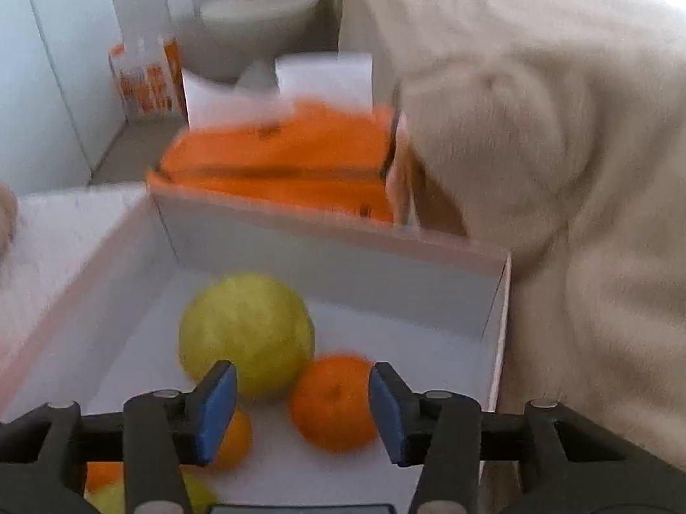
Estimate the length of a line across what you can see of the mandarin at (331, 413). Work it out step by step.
Physical span ≈ 4.3 cm
Opposite edges: (329, 354), (334, 453)
Span in the image = sqrt((334 - 329)^2 + (453 - 354)^2) = 99 px
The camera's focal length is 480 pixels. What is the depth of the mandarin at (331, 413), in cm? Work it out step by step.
Depth = focal length * physical span / span in the image = 480 * 4.3 / 99 = 20.8 cm
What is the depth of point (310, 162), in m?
0.251
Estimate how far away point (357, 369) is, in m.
0.198
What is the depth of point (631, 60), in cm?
15.0
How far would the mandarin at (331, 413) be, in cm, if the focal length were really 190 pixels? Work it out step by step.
Depth = focal length * physical span / span in the image = 190 * 4.3 / 99 = 8.3 cm
